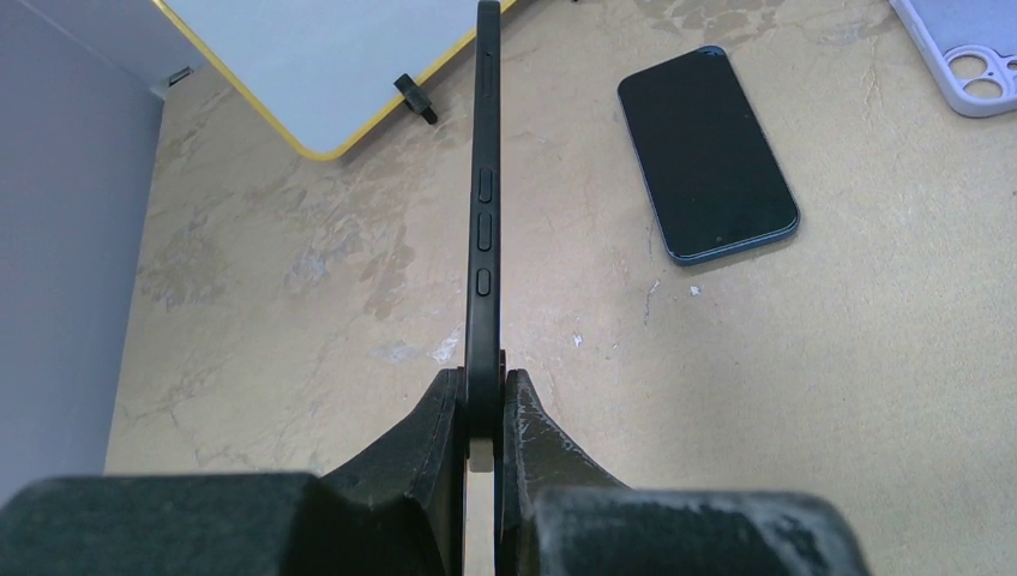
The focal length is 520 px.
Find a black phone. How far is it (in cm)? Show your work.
Pixel: (726, 209)
Edges: (645, 180), (763, 135)
Apparent size = sqrt((763 - 645)^2 + (180 - 135)^2) = 126 px
Physical size ≈ 7.0 cm
Depth = focal length * physical size / apparent size = 520 * 7.0 / 126 = 28.9 cm
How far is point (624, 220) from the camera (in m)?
0.32
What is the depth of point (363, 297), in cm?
37.5
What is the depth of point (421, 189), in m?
0.39
